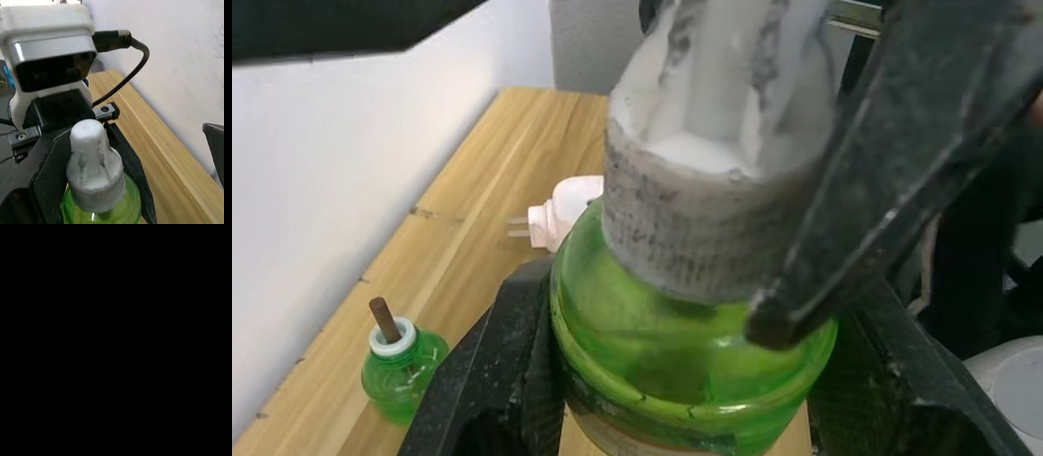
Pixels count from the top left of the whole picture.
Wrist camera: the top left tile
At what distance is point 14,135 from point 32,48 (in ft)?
0.207

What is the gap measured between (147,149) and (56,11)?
31.4cm

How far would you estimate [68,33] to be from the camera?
0.087 meters

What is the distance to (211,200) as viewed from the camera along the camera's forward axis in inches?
10.78

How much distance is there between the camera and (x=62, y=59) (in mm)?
88

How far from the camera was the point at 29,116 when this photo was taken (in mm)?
135

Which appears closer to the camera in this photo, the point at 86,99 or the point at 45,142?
the point at 45,142

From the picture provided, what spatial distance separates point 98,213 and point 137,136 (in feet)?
1.009

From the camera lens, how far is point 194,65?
12.32 inches

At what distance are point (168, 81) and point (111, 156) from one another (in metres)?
0.364

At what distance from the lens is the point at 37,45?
8.2 centimetres

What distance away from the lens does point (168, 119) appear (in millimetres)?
434

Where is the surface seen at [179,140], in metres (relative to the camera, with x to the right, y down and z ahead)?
(0.140, 0.060, 0.368)

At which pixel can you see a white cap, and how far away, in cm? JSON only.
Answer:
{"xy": [91, 163], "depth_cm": 7.7}

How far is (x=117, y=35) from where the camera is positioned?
11.0 cm

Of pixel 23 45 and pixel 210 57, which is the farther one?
pixel 210 57

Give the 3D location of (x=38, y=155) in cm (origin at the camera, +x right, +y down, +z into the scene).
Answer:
(-2.7, 1.6, 7.0)

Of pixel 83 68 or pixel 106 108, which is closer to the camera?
pixel 83 68
